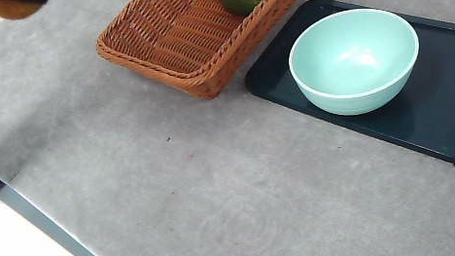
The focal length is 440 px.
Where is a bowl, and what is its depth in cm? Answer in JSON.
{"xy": [352, 60], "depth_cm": 48.1}
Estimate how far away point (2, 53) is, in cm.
73.3
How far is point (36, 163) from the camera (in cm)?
56.6
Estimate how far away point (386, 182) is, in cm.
40.9
